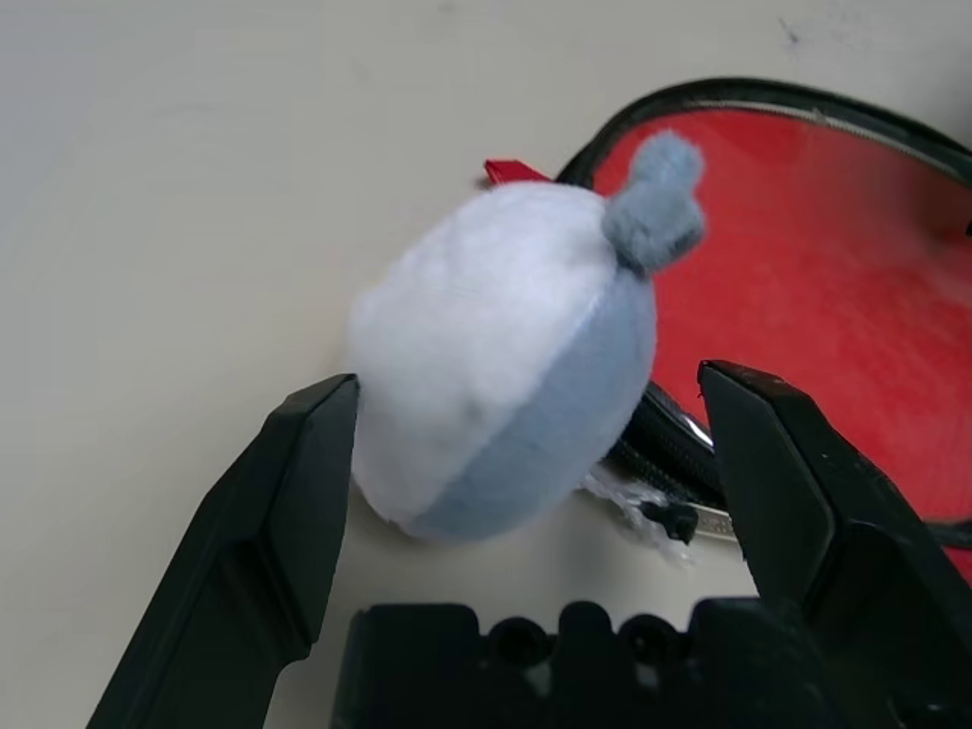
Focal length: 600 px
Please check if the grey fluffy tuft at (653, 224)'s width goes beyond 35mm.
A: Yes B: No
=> B
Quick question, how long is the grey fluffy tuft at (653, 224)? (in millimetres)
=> 25mm
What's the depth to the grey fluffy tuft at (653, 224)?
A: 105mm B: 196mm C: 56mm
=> A
